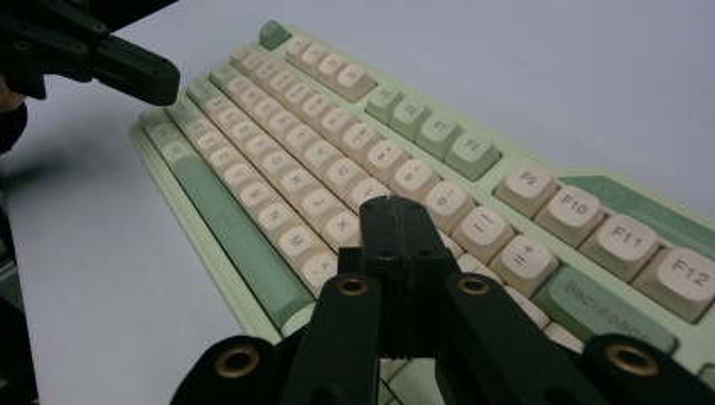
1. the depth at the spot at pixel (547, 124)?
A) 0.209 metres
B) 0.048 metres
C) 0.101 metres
A)
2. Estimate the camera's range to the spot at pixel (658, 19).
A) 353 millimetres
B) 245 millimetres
B)
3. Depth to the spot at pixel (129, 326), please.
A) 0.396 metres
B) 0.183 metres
B)
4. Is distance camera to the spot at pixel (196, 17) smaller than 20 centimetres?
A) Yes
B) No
B)
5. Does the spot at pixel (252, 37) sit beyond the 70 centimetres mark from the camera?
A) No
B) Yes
A)
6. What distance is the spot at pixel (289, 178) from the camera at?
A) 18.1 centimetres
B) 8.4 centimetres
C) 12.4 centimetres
A)
